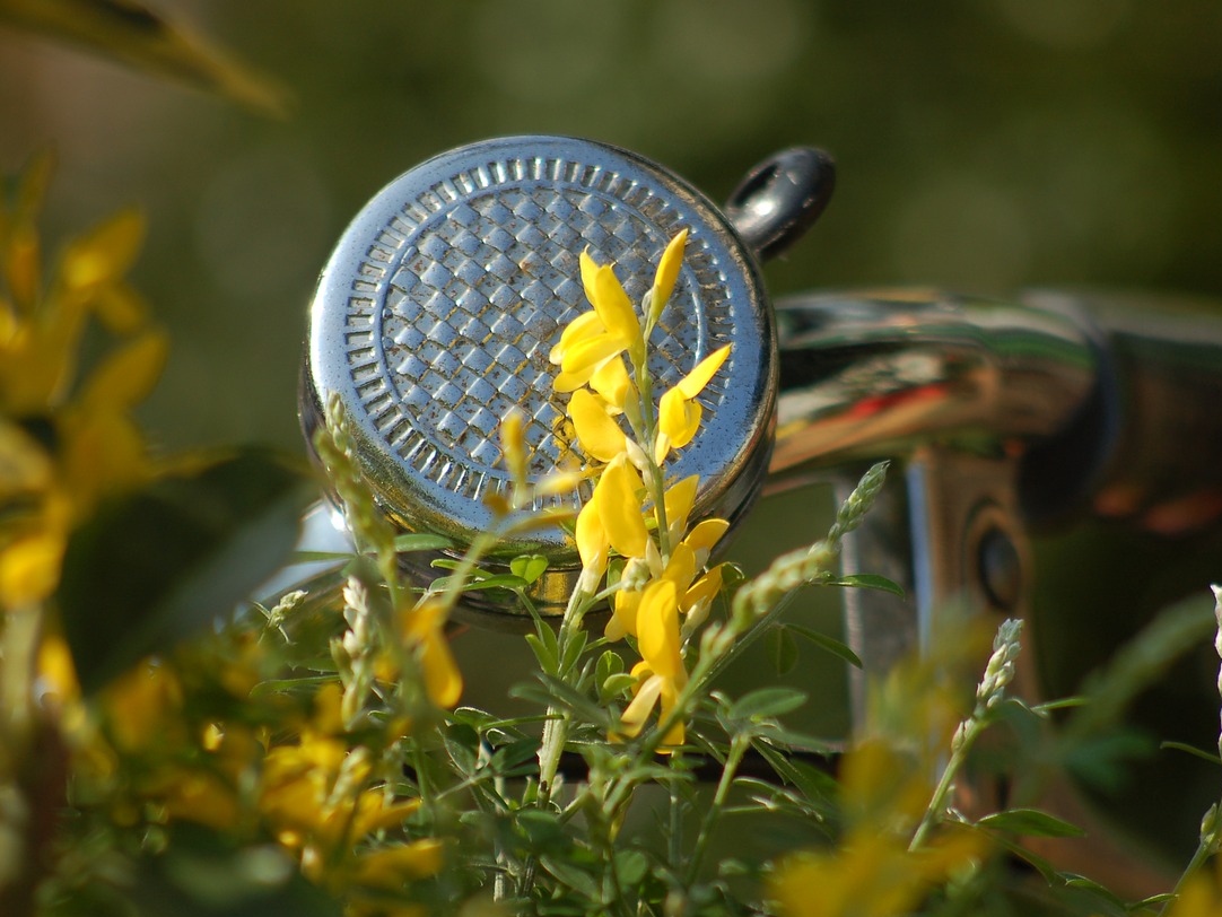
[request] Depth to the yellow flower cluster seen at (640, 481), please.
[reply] The yellow flower cluster seen at (640, 481) lies at roughly 22.6 centimeters from the camera.
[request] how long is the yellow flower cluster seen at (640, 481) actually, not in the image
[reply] In the real world, the longest dimension of the yellow flower cluster seen at (640, 481) is about 5.1 centimeters.
